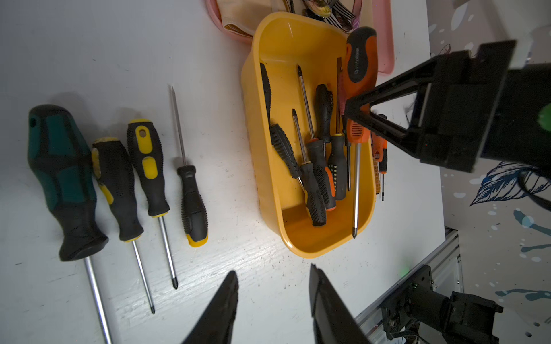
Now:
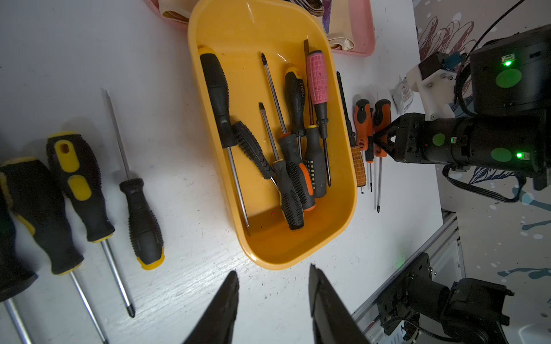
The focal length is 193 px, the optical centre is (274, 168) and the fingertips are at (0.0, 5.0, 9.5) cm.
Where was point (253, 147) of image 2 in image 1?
[287, 148]
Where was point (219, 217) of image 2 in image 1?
[251, 208]
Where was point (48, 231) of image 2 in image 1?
[122, 202]
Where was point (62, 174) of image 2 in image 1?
[139, 154]
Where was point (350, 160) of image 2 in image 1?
[371, 168]
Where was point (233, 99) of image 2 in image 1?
[273, 104]
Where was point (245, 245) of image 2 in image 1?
[283, 231]
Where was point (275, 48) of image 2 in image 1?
[310, 62]
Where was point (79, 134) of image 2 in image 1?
[152, 122]
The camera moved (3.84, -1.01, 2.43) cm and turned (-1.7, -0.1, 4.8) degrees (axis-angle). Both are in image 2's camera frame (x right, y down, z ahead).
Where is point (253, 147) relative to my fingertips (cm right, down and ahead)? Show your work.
Match in image 1: (287, 148)
Lens distortion: small
Corrected for the turn = (287, 148) rotated by (1.7, 0.1, -4.8) degrees = (285, 141)
Parallax in x = 285 − 253 = 32 px
Pixels from centre = 285 − 274 = 11 px
Depth = (focal length × move right − pixels from centre × move ahead) ÷ parallax = (193 × 3.84 − 11 × 2.43) ÷ 32 = (741.12 − 26.73) ÷ 32 = 714.39 ÷ 32 = 22.3 cm
Right of the camera = (x − centre x) × depth ÷ focal length = (253 − 274) × 22.3 ÷ 193 = -2.4 cm
Down from the camera = (y − centre y) × depth ÷ focal length = (147 − 168) × 22.3 ÷ 193 = -2.4 cm
Offset = (right, down, depth) − fingertips = (-2.4, -2.4, 22.3) − (0.0, 5.0, 9.5) = (-2.4, -7.4, 12.8) cm
Between the fingers? no
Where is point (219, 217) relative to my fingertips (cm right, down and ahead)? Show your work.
Match in image 1: (251, 208)
Lens distortion: small
Corrected for the turn = (251, 208) rotated by (1.7, 0.1, -4.8) degrees = (255, 204)
Parallax in x = 255 − 219 = 36 px
Pixels from centre = 255 − 274 = -19 px
Depth = (focal length × move right − pixels from centre × move ahead) ÷ parallax = (193 × 3.84 − (-19) × 2.43) ÷ 36 = (741.12 − (-46.17)) ÷ 36 = 787.29 ÷ 36 = 21.9 cm
Right of the camera ≈ -6.2 cm
Down from the camera ≈ 5.2 cm
Offset = (right, down, depth) − fingertips = (-6.2, 5.2, 21.9) − (0.0, 5.0, 9.5) = (-6.2, 0.2, 12.4) cm
Between the fingers? no
